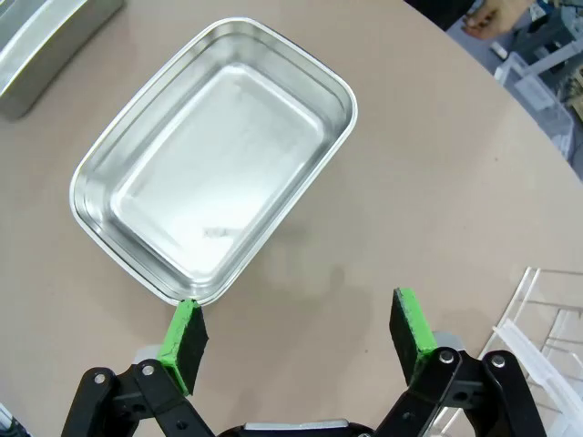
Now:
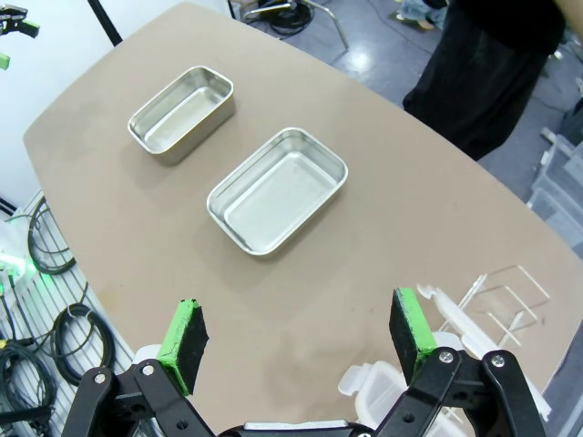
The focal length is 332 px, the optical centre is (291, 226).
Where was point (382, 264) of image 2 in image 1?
[407, 268]
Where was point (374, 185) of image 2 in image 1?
[384, 124]
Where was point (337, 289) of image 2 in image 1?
[339, 320]
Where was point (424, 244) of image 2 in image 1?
[465, 226]
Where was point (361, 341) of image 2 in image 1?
[381, 393]
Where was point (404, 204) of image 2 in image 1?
[433, 159]
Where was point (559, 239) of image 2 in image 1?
out of view
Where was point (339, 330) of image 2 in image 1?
[347, 385]
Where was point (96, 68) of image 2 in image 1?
out of view
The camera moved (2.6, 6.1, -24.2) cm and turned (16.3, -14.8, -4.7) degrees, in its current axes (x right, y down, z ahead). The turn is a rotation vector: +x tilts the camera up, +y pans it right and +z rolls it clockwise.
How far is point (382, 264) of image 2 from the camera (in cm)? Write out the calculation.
Match in image 1: (407, 268)
Lens distortion: small
Corrected for the turn = (407, 268) rotated by (-16.3, 14.8, 4.7) degrees = (524, 402)
Parallax in x = 524 − 382 = 142 px
Pixels from centre = 524 − 291 = 233 px
Depth = (focal length × move right − pixels from centre × move ahead) / parallax = (332 × 2.6 − 233 × (-24.2)) / 142 = (863.2 − (-5638.6)) / 142 = 6501.8 / 142 = 45.8 cm
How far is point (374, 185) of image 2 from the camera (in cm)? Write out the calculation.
Match in image 1: (384, 124)
Lens distortion: too large to triangulate
Depth by eye ≈ 49.8 cm
